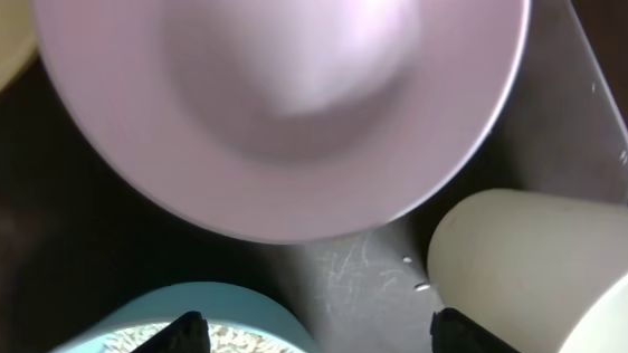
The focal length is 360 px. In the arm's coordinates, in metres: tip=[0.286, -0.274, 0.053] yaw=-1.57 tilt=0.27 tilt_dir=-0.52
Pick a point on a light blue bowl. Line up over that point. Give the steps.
Light blue bowl: pixel (232, 306)
Spot straight below the gripper: (296, 252)
Offset right in the image ≈ -0.024 m
Offset up in the image ≈ -0.010 m
Image right, in the arm's axes = (cos(yaw), sin(yaw)) = (cos(-1.57), sin(-1.57)) = (0.001, -1.000)
Image up, in the arm's axes = (-sin(yaw), cos(yaw)) = (1.000, 0.001)
Move = offset right × image right + offset up × image up = -0.024 × (0.001, -1.000) + (-0.010) × (1.000, 0.001) = (-0.010, 0.024) m
New position = tip + move = (0.286, -0.274) + (-0.010, 0.024) = (0.276, -0.250) m
Distance to move = √((-0.010)² + 0.024²) = 0.026 m
Lined up already (within 0.02 m)? 0.026 ≥ 0.02, so no
